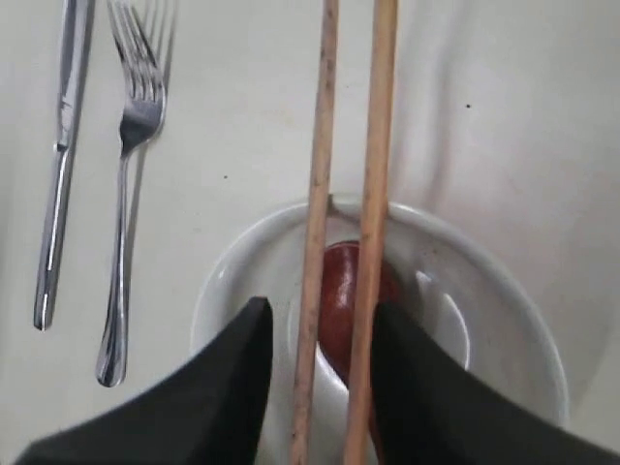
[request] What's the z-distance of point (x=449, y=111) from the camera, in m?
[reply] 0.189 meters
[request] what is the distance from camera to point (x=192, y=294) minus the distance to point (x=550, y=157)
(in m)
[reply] 0.073 meters
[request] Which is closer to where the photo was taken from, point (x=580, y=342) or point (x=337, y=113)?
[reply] point (x=580, y=342)
